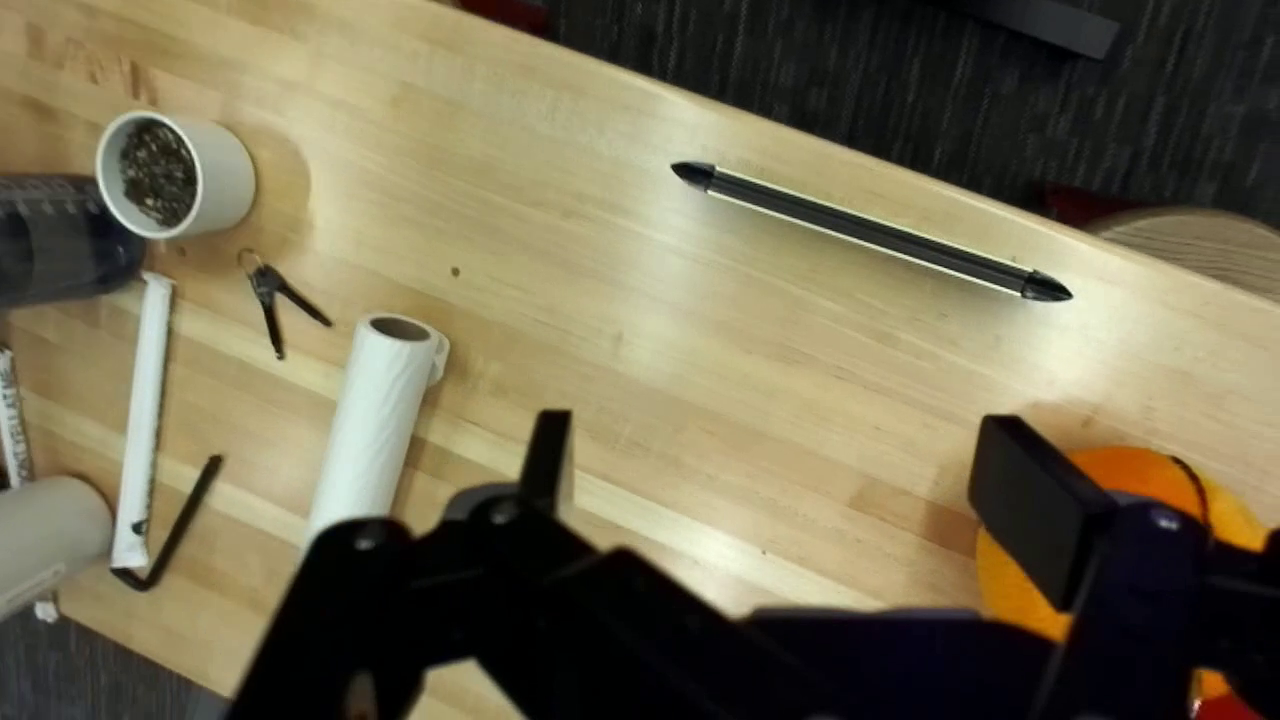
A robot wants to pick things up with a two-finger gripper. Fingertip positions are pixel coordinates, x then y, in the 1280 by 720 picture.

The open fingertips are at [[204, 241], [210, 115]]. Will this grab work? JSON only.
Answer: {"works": true}

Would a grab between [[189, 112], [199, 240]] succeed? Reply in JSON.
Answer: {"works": true}

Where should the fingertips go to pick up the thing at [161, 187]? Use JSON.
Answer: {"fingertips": [[193, 112], [205, 240]]}

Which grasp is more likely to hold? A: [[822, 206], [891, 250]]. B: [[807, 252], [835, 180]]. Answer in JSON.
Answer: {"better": "B", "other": "too_narrow"}

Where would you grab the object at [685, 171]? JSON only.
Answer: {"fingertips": [[848, 257], [871, 199]]}

